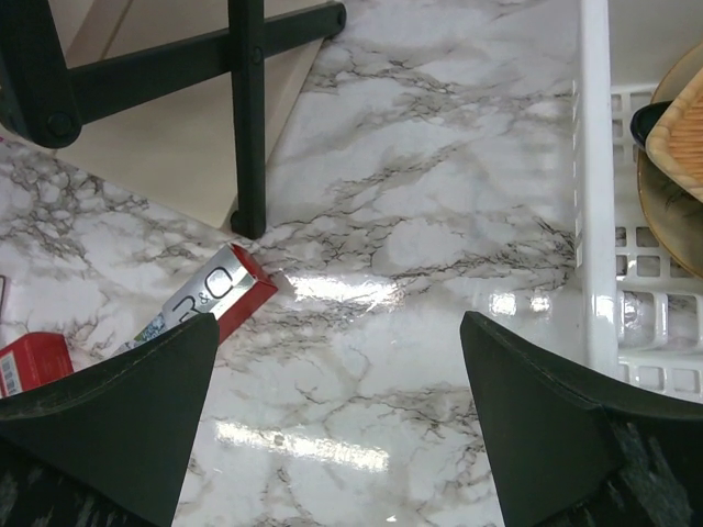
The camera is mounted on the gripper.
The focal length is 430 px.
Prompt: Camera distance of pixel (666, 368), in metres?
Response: The camera is 0.303 m from pixel (666, 368).

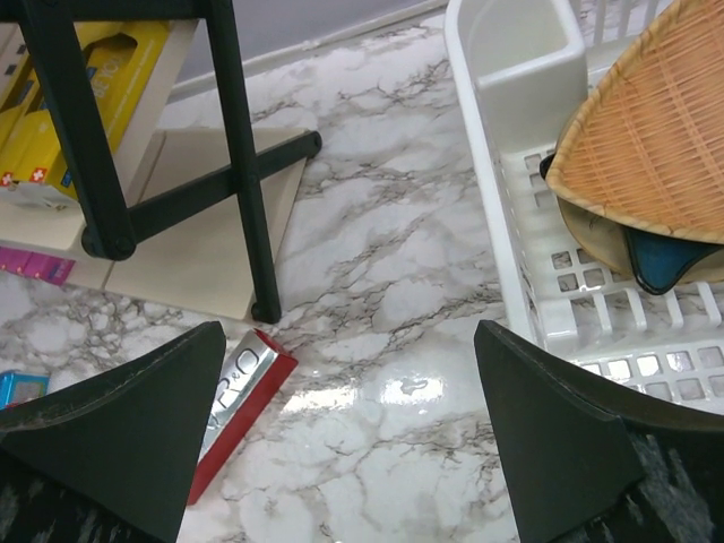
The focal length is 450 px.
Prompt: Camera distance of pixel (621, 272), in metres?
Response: The camera is 0.361 m from pixel (621, 272).

